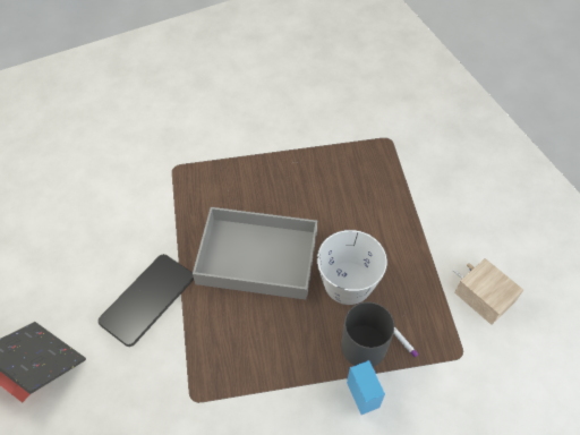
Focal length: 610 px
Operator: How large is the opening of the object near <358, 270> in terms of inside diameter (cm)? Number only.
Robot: 10
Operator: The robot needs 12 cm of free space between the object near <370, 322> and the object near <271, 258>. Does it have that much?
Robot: no
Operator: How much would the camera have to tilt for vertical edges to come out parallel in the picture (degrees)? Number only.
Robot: 57
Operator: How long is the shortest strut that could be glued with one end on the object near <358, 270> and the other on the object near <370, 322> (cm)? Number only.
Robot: 2
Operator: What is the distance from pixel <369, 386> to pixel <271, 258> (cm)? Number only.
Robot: 29
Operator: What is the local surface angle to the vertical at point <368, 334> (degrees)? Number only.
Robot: 89
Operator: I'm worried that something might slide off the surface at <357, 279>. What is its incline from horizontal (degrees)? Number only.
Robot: 0
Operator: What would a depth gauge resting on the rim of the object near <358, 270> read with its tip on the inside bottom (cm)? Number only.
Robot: 8
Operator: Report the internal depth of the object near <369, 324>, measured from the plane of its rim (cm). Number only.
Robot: 8
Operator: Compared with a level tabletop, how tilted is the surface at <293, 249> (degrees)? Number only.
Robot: 0
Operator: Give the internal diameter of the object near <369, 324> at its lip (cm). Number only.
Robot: 7
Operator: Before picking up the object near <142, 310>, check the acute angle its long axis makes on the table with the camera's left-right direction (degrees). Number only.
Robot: 54
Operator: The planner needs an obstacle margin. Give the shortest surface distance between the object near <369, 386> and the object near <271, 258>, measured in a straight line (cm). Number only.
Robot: 15
